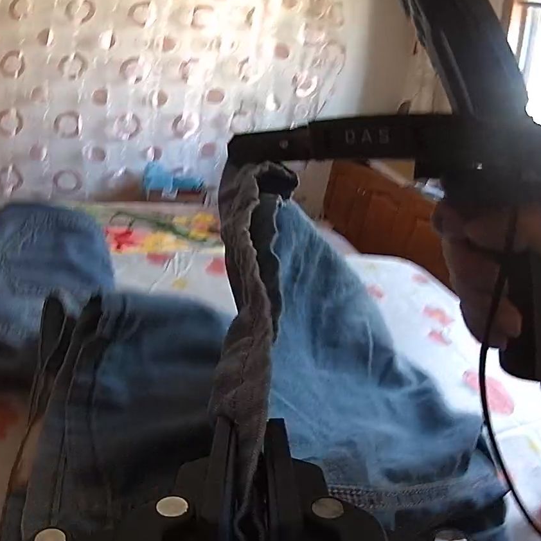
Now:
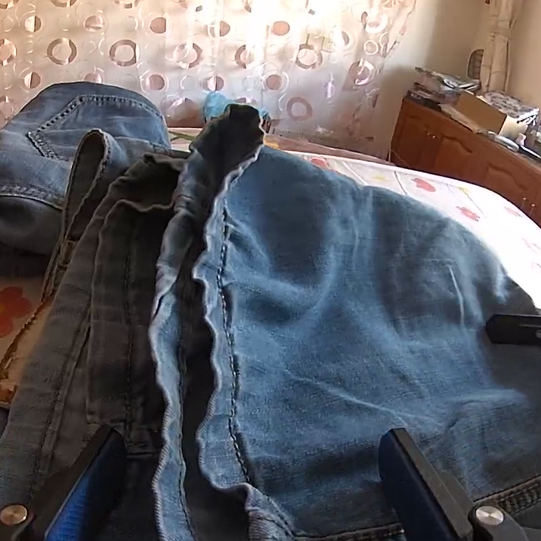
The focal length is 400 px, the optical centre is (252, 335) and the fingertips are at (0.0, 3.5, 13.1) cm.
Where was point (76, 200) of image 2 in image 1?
[48, 346]
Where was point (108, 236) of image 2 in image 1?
[76, 372]
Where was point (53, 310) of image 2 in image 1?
[44, 424]
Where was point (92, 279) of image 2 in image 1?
[66, 402]
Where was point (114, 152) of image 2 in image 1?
[71, 310]
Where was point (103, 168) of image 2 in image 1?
[65, 324]
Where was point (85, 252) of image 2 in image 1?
[61, 385]
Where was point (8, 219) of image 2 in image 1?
out of view
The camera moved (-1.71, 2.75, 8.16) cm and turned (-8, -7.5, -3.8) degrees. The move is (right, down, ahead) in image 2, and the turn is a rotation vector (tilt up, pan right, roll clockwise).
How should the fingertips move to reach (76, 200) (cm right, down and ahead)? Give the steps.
Same point in image 1: (48, 346)
Lens distortion: too large to triangulate
Depth by eye ≈ 16.4 cm
Right of the camera ≈ -8.1 cm
Down from the camera ≈ -6.2 cm
From the fingertips = (right, down, depth) − fingertips = (-8.1, -6.2, 16.4) − (0.0, 3.5, 13.1) = (-8.1, -9.7, 3.3) cm
Between the fingers? no
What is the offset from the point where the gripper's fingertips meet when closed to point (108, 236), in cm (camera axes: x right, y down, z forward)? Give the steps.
Same point in image 1: (76, 372)
Lens distortion: too large to triangulate
Depth by eye ≈ 14.7 cm
Right of the camera ≈ -5.6 cm
Down from the camera ≈ -3.9 cm
From the fingertips = (right, down, depth) − fingertips = (-5.6, -3.9, 14.7) − (0.0, 3.5, 13.1) = (-5.6, -7.4, 1.6) cm
Between the fingers? no
